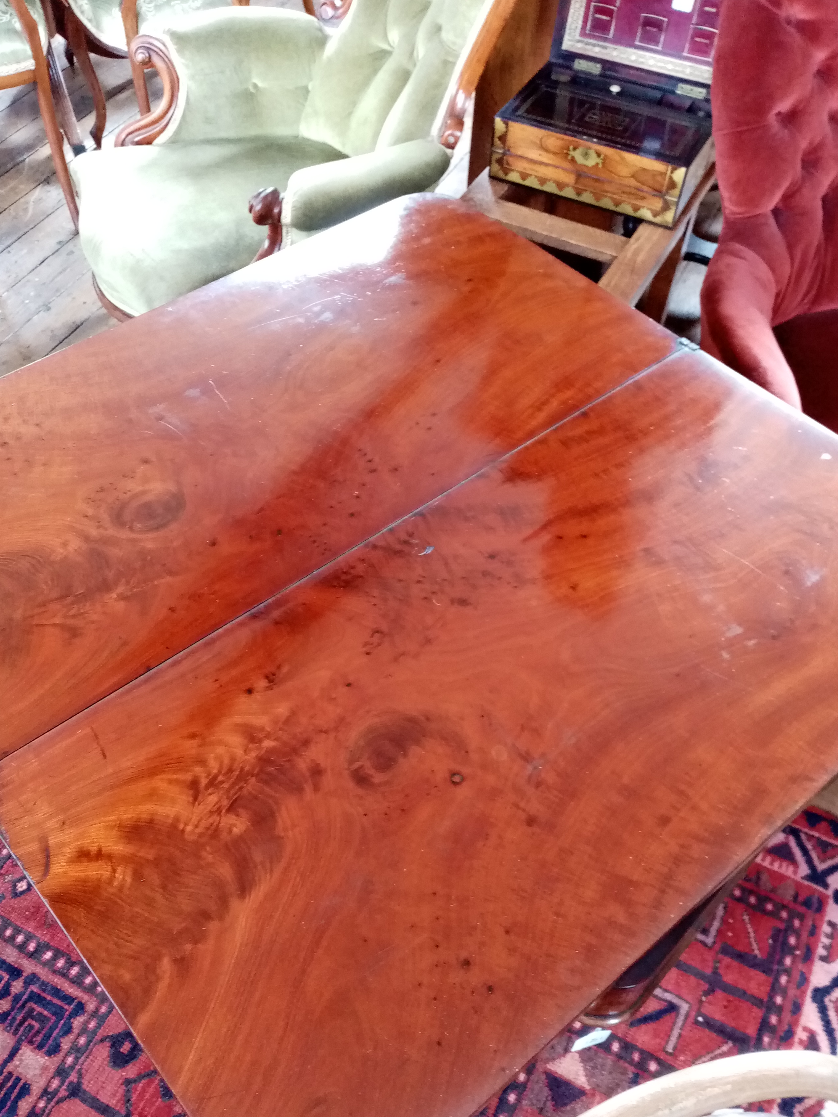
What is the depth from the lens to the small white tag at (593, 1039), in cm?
100.1
